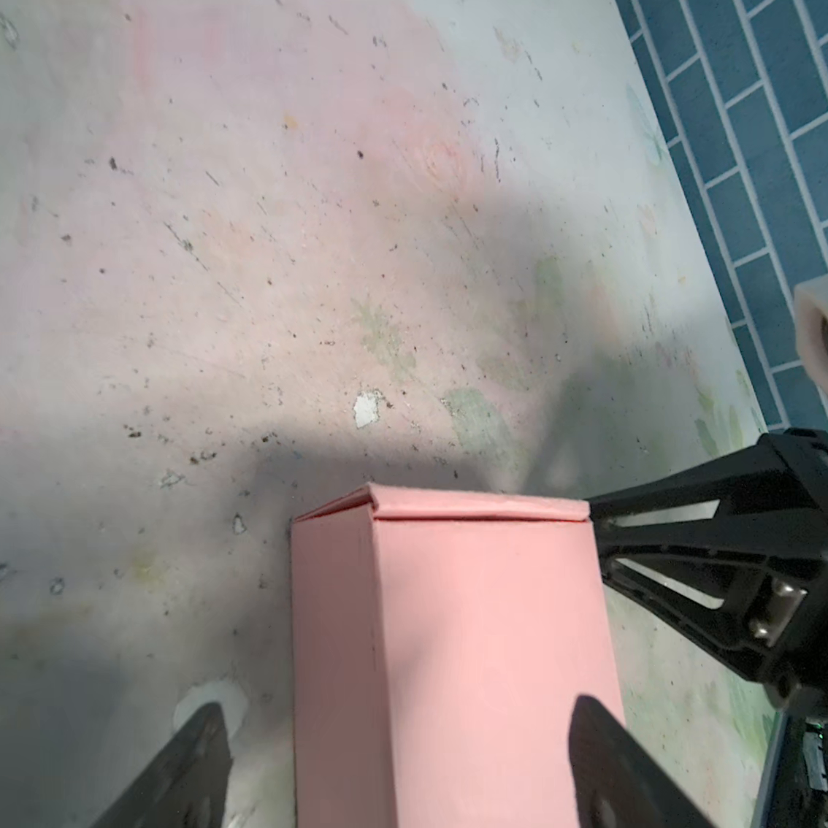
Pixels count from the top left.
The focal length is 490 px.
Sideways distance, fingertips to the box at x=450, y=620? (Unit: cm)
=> 1.5 centimetres right
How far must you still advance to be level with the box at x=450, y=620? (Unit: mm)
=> approximately 32 millimetres
